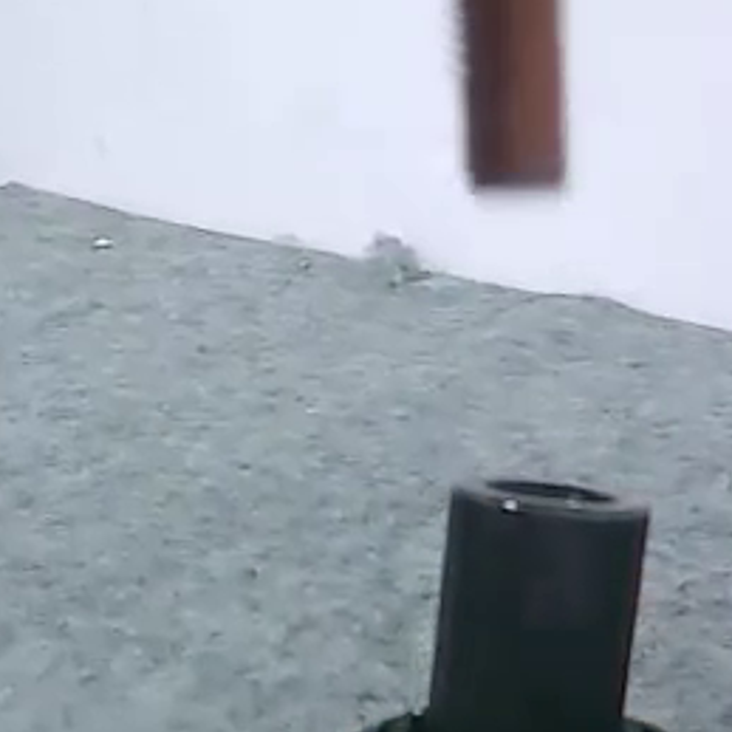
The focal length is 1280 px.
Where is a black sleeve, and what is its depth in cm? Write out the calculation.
Location: (532, 659)
Endpoints: (435, 676), (626, 697)
Apparent size = √((626 - 435)² + (697 - 676)²) = 192 px
True size ≈ 1.9 cm
Distance = focal length × true size / apparent size = 1280 × 1.9 / 192 = 12.7 cm
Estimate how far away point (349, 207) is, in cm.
62.0
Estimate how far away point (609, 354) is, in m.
0.48
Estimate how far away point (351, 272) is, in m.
0.56
